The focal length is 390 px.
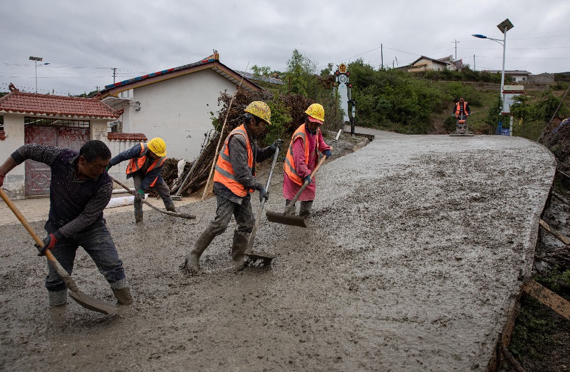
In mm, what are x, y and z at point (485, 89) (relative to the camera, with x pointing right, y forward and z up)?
(16542, 31891, 7970)

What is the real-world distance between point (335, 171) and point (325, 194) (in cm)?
154

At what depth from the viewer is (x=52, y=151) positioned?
2852 mm

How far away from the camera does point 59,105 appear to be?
1022cm

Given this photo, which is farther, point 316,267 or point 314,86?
point 314,86

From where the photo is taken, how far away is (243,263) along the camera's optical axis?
3855 mm

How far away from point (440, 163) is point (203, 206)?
4.50 metres

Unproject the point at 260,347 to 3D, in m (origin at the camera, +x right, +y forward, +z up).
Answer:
(-0.16, 2.52, -1.05)

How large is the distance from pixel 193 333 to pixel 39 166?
9.40 meters

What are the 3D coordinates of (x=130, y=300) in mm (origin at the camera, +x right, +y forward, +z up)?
(-1266, 3172, -937)

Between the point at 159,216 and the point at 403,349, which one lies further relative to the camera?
the point at 159,216

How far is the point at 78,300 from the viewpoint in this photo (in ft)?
9.17

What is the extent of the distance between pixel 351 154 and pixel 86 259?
661 centimetres

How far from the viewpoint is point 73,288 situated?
2.82 metres

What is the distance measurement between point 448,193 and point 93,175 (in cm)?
438

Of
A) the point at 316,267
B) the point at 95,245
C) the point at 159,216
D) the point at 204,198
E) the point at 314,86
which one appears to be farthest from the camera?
the point at 314,86

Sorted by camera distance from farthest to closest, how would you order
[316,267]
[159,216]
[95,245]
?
[159,216], [316,267], [95,245]

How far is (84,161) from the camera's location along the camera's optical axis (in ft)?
8.95

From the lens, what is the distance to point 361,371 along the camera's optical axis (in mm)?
2252

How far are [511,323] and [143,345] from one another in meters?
2.53

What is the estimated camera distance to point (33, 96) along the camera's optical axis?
33.0ft

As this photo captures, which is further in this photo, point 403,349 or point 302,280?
point 302,280

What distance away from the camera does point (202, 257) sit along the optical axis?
4.34m
